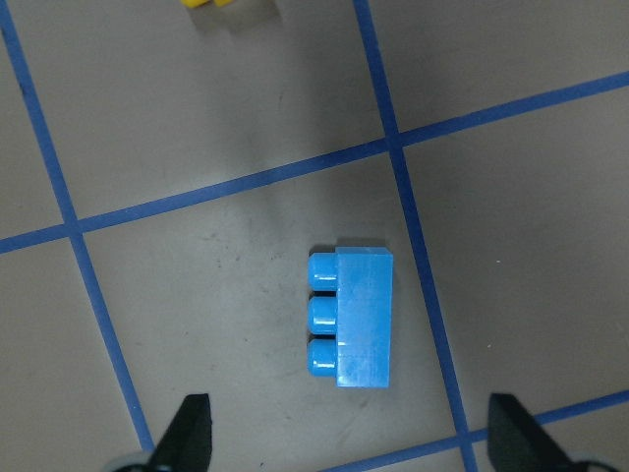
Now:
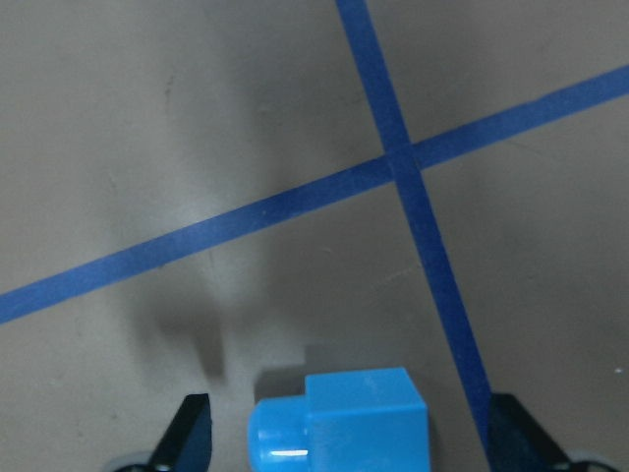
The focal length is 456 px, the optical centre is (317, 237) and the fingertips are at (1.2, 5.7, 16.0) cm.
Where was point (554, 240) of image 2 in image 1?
[468, 189]
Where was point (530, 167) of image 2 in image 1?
[458, 150]
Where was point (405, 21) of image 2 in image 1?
[401, 70]
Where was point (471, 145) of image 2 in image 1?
[429, 136]
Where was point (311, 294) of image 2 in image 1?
[342, 205]
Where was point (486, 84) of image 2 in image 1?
[440, 105]
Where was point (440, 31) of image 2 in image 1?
[418, 77]
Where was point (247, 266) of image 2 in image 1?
[312, 188]
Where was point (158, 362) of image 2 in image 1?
[263, 234]
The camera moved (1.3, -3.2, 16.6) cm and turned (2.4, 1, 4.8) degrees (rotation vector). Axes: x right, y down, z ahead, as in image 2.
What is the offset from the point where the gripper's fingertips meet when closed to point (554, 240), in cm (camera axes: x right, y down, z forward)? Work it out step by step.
Match in image 1: (468, 189)
Lens distortion: small
With the camera's turn undone = (468, 189) rotated by (-2.4, -1, -4.8) degrees = (455, 196)
Shift in x = 455 − 554 = -99 px
Pixels from centre = 455 − 317 = 138 px
Depth = (focal length × move right − pixels from centre × move ahead) ÷ shift = (456 × 1.3 − 138 × 16.6) ÷ (-99) = (592.8 − 2290.8) ÷ (-99) = -1698 ÷ (-99) = 17.2 cm
Right of the camera = (x − centre x) × depth ÷ focal length = (554 − 317) × 17.2 ÷ 456 = 8.9 cm
Down from the camera = (y − centre y) × depth ÷ focal length = (240 − 237) × 17.2 ÷ 456 = 0.1 cm
Offset = (right, down, depth) − fingertips = (8.9, 0.1, 17.2) − (1.2, 5.7, 16.0) = (7.7, -5.6, 1.2) cm
Is that point where the fingertips would close? no
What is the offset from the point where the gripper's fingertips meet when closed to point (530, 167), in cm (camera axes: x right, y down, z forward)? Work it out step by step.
Match in image 1: (458, 150)
Lens distortion: small
With the camera's turn undone = (458, 150) rotated by (-2.4, -1, -4.8) degrees = (441, 159)
Shift in x = 441 − 530 = -89 px
Pixels from centre = 441 − 317 = 124 px
Depth = (focal length × move right − pixels from centre × move ahead) ÷ shift = (456 × 1.3 − 124 × 16.6) ÷ (-89) = (592.8 − 2058.4) ÷ (-89) = -1465.6 ÷ (-89) = 16.5 cm
Right of the camera = (x − centre x) × depth ÷ focal length = (530 − 317) × 16.5 ÷ 456 = 7.7 cm
Down from the camera = (y − centre y) × depth ÷ focal length = (167 − 237) × 16.5 ÷ 456 = -2.5 cm
Offset = (right, down, depth) − fingertips = (7.7, -2.5, 16.5) − (1.2, 5.7, 16.0) = (6.5, -8.2, 0.5) cm
Is that point where the fingertips would close? no
